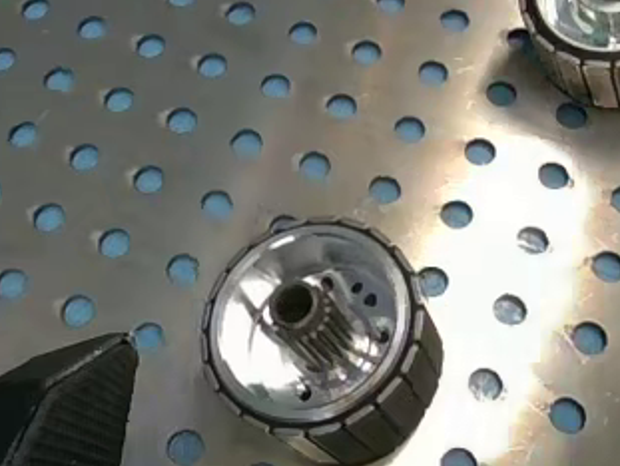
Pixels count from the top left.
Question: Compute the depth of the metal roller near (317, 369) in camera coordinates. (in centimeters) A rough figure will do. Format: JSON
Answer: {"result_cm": 14}

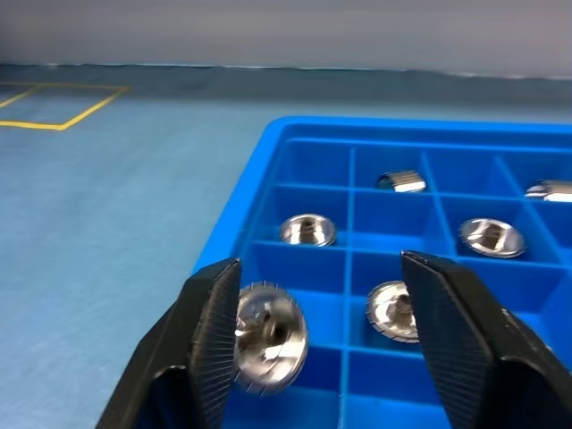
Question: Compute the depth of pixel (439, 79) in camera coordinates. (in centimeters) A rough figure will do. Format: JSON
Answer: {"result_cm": 48}

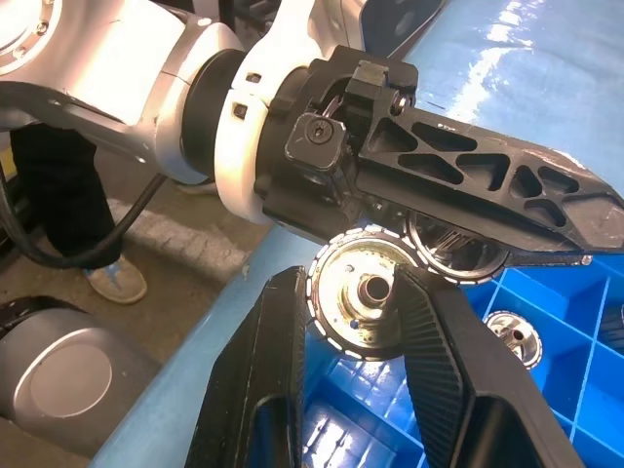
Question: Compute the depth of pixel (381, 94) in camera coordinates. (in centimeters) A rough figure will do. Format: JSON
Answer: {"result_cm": 10}

